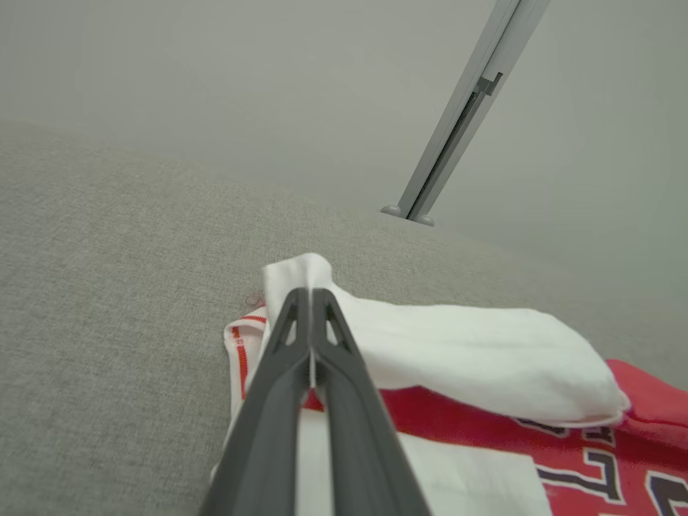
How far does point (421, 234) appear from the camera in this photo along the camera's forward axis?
0.35 meters

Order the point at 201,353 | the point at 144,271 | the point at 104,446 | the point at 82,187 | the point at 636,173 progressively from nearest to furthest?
the point at 104,446 < the point at 201,353 < the point at 144,271 < the point at 82,187 < the point at 636,173

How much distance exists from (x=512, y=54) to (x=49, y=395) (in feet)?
2.30

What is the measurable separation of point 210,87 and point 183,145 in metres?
0.12

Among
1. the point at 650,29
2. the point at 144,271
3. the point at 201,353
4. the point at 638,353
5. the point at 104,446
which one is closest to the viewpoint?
the point at 104,446

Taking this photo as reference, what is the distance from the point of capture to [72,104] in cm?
59.4

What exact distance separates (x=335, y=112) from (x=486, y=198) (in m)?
0.34

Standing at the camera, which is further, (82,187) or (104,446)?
(82,187)

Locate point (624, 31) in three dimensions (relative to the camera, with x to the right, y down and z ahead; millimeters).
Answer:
(431, -349, 553)

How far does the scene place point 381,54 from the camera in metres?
0.57

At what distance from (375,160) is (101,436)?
2.051 ft

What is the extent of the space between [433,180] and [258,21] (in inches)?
16.09

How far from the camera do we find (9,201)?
0.20 meters

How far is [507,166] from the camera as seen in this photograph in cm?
68.0

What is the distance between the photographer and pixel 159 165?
0.30 m

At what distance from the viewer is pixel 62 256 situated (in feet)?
0.58

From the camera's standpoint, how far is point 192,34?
0.54m

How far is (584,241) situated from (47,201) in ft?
2.96

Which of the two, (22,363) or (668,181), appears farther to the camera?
(668,181)

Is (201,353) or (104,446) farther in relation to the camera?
(201,353)

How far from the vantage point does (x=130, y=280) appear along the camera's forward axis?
17.9cm

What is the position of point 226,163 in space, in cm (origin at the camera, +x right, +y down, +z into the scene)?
(-22.2, -18.1, 66.1)

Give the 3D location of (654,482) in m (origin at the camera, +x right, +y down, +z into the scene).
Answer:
(0.159, 0.115, 0.174)
